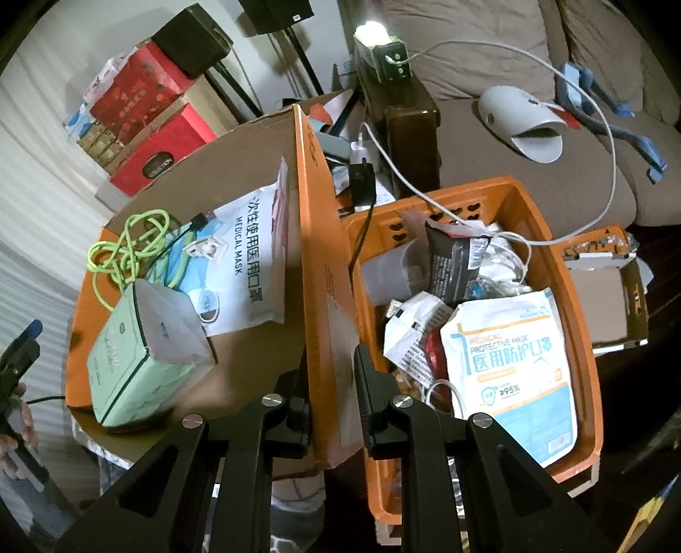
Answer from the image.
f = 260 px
depth check: the point at (138, 206) vs the point at (497, 92), which is farther The point at (497, 92)
depth check: the point at (261, 192) vs the point at (500, 365), which is farther The point at (261, 192)
depth check: the point at (507, 147) vs the point at (246, 76), which is farther The point at (246, 76)
